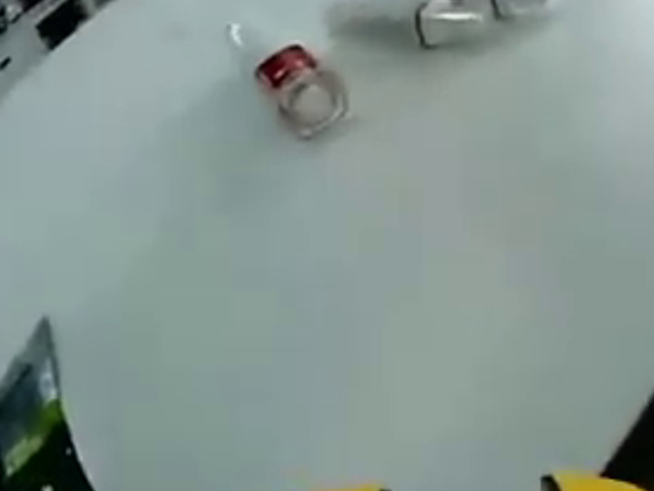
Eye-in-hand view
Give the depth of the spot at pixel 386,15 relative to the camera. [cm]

29.9 centimeters

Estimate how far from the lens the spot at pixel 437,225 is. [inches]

8.2 inches

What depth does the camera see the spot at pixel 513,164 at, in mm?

212 millimeters

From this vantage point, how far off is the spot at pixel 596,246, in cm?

17.0 centimeters

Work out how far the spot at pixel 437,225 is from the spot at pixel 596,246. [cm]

6.7 centimeters

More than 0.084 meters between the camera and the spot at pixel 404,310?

Yep

